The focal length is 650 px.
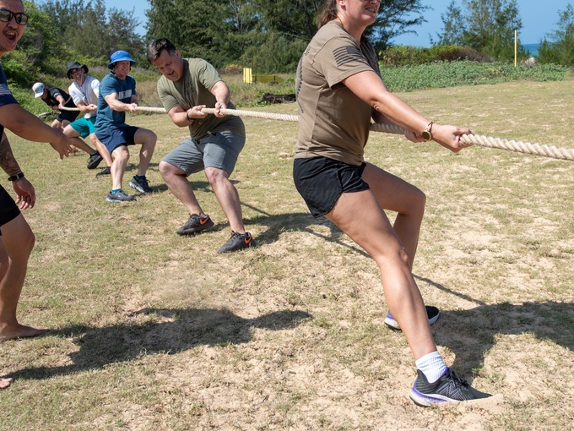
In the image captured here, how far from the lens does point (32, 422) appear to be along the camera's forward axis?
9.97 ft

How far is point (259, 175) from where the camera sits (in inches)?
338

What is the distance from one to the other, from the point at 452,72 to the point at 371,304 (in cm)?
2321

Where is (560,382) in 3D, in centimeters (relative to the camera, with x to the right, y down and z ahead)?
(132, 80, 311)

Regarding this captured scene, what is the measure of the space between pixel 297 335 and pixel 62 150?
168 cm

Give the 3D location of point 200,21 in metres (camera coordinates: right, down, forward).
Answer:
(-6.52, -14.63, 48.68)

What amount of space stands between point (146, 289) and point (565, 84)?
18.3 metres

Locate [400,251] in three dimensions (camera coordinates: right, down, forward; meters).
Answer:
(0.55, 0.17, 3.13)

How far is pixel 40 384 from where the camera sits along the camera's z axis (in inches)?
133

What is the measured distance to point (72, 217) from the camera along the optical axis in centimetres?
681

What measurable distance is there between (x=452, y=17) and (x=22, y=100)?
33.3m

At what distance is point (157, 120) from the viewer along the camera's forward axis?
54.0ft

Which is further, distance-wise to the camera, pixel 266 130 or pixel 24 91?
pixel 24 91

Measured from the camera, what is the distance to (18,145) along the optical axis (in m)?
12.7

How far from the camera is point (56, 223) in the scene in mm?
6597

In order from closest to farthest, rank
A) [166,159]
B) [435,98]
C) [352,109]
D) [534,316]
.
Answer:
1. [352,109]
2. [534,316]
3. [166,159]
4. [435,98]

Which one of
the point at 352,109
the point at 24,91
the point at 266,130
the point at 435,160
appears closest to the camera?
the point at 352,109

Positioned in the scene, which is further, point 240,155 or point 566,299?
point 240,155

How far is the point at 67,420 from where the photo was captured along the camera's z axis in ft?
10.0

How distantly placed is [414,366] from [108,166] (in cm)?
718

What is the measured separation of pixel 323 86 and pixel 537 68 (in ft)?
84.2

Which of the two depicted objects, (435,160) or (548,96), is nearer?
(435,160)

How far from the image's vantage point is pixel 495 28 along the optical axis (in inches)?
1687
